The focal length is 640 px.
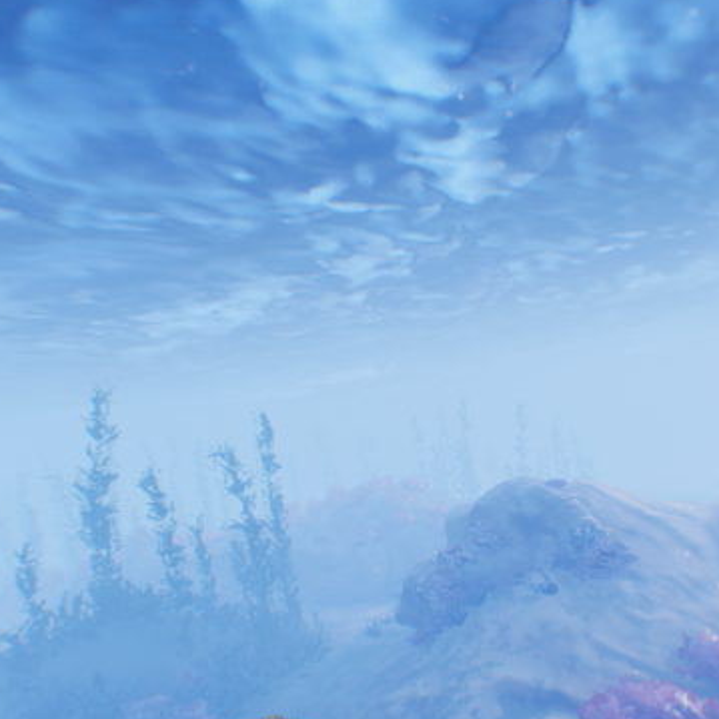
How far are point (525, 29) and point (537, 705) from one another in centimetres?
1210

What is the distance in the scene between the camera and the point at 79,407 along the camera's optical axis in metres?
60.5

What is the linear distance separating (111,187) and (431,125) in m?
7.29

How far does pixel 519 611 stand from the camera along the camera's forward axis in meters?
13.8

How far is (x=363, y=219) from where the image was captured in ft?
63.6

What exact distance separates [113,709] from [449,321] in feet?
87.6

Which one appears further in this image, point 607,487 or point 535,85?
point 607,487

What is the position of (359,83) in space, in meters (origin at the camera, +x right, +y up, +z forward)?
(0.13, 4.82, 12.42)

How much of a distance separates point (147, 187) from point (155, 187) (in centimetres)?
17

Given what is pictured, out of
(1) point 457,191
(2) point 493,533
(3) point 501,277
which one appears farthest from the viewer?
(3) point 501,277

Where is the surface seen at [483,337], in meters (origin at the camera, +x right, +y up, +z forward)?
(9.11, 1.39, 45.69)

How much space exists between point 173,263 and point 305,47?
1180 centimetres

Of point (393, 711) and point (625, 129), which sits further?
point (625, 129)

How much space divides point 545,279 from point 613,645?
65.3 ft

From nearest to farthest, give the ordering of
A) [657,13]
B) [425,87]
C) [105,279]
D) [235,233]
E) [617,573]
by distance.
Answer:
[657,13], [425,87], [617,573], [235,233], [105,279]

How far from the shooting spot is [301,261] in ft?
75.3

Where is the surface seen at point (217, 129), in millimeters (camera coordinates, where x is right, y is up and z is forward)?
(-2590, 4306, 13699)

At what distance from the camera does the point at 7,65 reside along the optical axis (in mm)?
11347

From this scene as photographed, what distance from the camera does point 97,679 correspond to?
16.6 meters

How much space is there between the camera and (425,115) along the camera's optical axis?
45.0 ft

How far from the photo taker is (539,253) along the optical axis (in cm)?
2487

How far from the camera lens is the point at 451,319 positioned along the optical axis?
37.1 m

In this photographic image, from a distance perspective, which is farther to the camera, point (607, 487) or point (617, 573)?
point (607, 487)
